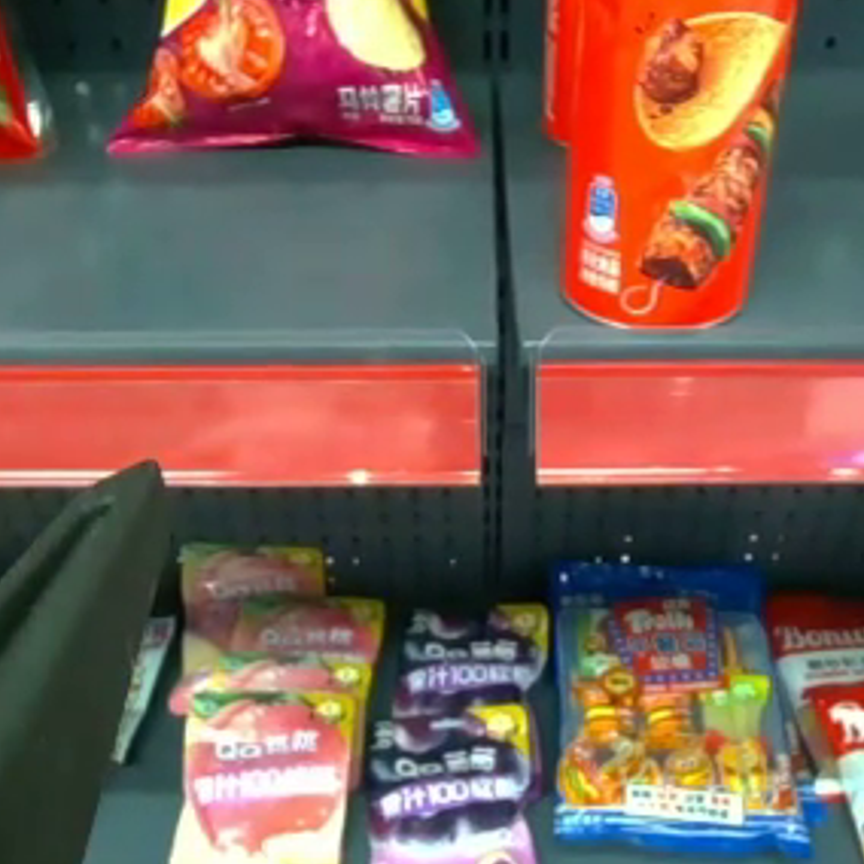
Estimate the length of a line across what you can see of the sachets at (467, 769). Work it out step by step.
Physical span ≈ 11.4 cm
Edge pixels: (369, 767), (536, 771)
Span in pixels = sqrt((536 - 369)^2 + (771 - 767)^2) = 167 px
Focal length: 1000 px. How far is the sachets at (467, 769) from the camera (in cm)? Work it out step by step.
Distance = focal length * physical span / span in pixels = 1000 * 11.4 / 167 = 68.3 cm
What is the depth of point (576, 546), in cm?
78.5
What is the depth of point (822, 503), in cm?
77.1
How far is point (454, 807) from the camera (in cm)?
64.9
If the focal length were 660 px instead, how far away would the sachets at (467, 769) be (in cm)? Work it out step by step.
Distance = focal length * physical span / span in pixels = 660 * 11.4 / 167 = 45.1 cm
